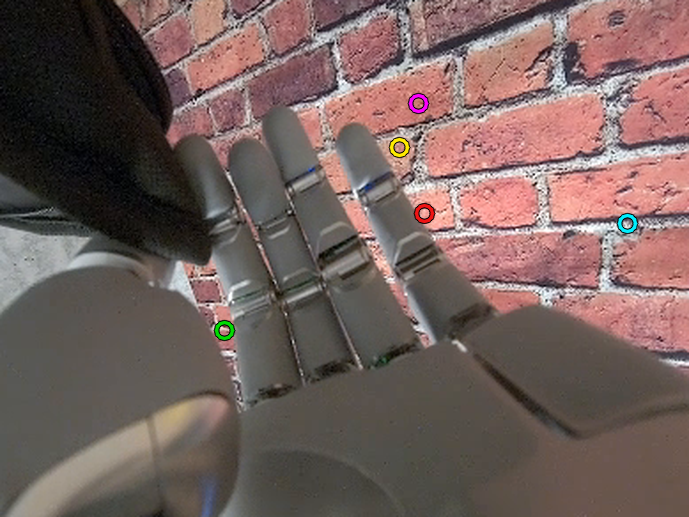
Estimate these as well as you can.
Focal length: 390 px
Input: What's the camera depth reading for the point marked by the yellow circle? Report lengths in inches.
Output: 22 in
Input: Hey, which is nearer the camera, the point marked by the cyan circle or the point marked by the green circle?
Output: the point marked by the cyan circle
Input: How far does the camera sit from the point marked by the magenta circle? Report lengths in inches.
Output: 21 in
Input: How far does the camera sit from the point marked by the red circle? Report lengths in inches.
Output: 23 in
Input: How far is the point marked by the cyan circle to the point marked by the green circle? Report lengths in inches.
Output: 32 in
